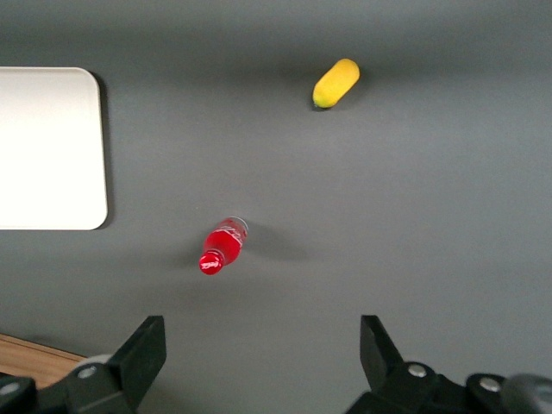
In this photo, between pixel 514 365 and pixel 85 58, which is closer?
pixel 85 58

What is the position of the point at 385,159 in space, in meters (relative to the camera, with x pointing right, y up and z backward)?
(0.180, 0.082, -0.566)

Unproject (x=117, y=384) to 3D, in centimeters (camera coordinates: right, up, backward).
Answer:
(-5.2, -5.7, -10.6)

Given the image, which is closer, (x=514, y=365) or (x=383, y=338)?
(x=383, y=338)

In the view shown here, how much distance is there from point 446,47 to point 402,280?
1.324ft

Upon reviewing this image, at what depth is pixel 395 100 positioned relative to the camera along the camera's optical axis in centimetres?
55.2

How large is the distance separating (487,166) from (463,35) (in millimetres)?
220

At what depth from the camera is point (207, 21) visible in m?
0.53

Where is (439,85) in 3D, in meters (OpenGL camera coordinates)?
(0.266, 0.203, -0.550)

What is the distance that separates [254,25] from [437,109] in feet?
1.09

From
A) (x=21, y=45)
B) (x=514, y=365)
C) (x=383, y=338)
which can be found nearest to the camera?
(x=383, y=338)

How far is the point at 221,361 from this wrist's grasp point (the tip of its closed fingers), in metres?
0.53

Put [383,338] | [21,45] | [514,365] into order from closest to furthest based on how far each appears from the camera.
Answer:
[383,338] < [21,45] < [514,365]

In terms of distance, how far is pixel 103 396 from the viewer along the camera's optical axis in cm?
8.8

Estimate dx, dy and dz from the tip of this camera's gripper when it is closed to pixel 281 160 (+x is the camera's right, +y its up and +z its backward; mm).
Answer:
(12, 132, -409)

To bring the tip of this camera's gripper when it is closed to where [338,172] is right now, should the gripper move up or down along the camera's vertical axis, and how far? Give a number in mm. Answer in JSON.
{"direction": "up", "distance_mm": 112}

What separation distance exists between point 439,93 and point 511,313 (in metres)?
0.42

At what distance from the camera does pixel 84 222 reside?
57.2 centimetres

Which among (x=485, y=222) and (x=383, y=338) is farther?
(x=485, y=222)

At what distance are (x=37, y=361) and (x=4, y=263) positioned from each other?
0.600ft

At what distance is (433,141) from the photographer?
562 mm

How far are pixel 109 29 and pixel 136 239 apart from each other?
34.7 centimetres

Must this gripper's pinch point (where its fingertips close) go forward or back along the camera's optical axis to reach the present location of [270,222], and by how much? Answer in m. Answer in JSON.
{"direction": "forward", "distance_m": 0.424}

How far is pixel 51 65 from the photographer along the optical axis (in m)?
0.54

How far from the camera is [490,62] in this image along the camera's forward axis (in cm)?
54.5

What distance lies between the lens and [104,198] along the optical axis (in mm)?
567

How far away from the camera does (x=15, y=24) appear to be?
52.8cm
